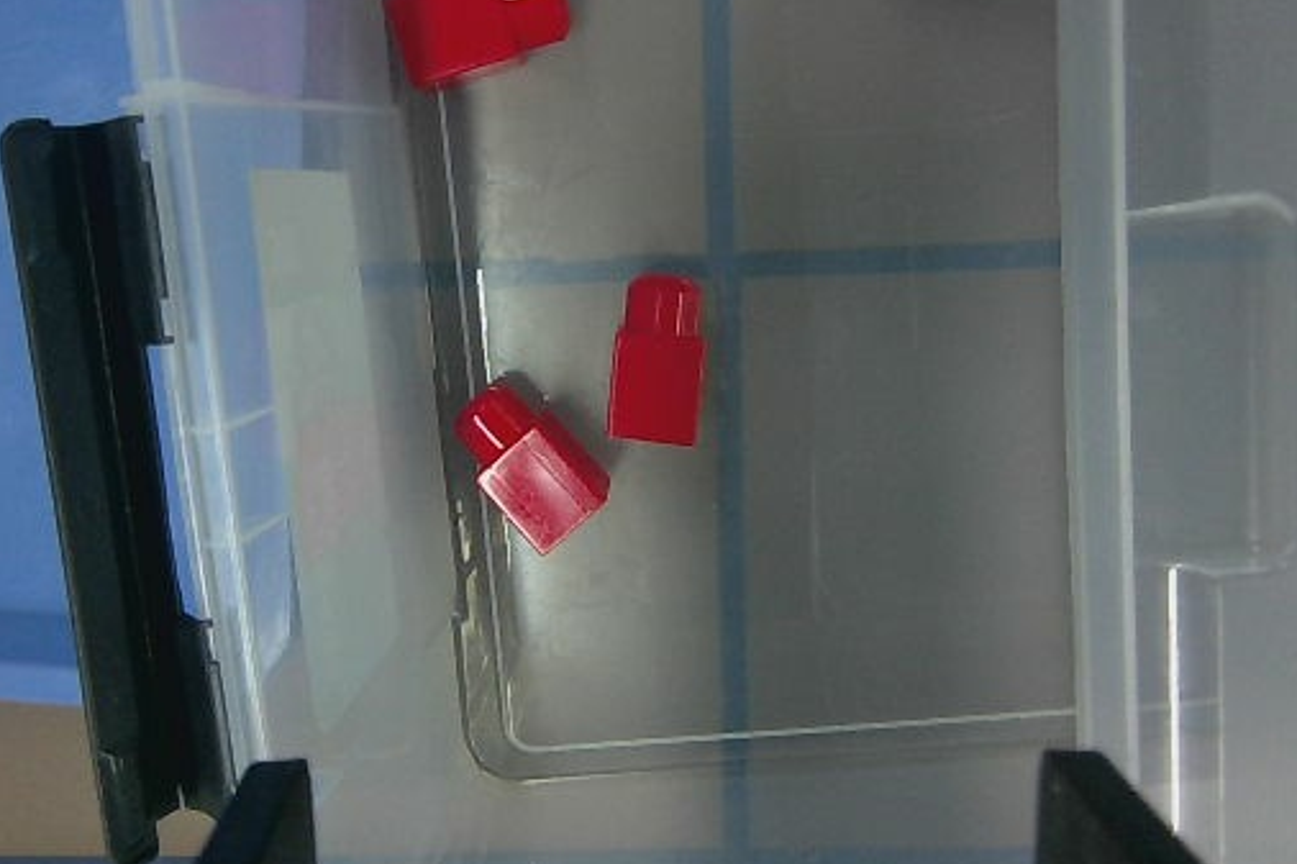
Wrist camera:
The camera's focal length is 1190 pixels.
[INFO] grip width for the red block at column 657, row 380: 3.0 cm
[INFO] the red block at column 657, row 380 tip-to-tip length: 5.7 cm
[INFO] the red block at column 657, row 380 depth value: 40.4 cm
